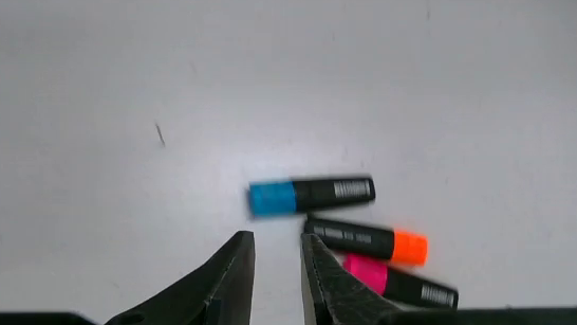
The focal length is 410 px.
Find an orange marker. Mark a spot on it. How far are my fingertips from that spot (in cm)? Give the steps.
Where the fingertips would meet: pixel (275, 240), depth ≈ 14.9 cm
Orange marker: pixel (399, 247), depth ≈ 33.5 cm
Forward = object depth - fingertip depth = 33.5 - 14.9 = 18.6 cm
Right of the fingertips ≈ 9.4 cm
Down from the fingertips ≈ 2.6 cm
Distance = √(forward² + right² + down²) = √(18.6² + 9.4² + 2.6²) = 21.0 cm
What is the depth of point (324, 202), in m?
0.328
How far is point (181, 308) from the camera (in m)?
0.081
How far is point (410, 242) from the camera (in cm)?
33.9
